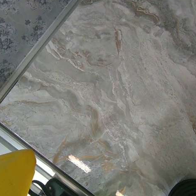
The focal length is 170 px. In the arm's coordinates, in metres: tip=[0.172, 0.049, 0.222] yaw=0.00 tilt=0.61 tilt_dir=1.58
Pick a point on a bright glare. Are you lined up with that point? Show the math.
Bright glare: at (76, 161)
Going straight down, the gripper lands at: (117, 133)
Error right in the image ~ -0.073 m
Error up in the image ~ -0.050 m
Image right, in the arm's axes = (cos(yaw), sin(yaw)) = (cos(0.00), sin(0.00)) = (1.000, 0.000)
Image up, in the arm's axes = (-sin(yaw), cos(yaw)) = (0.000, 1.000)
Move = error right * image right + error up * image up = -0.073 * (1.000, 0.000) + (-0.050) * (0.000, 1.000) = (-0.073, -0.050) m
New position = tip + move = (0.172, 0.049) + (-0.073, -0.050) = (0.099, -0.001) m
Length of the move = sqrt((-0.073)**2 + (-0.050)**2) = 0.088 m
Lined up (within 0.02 m)? 0.088 >= 0.02, so no
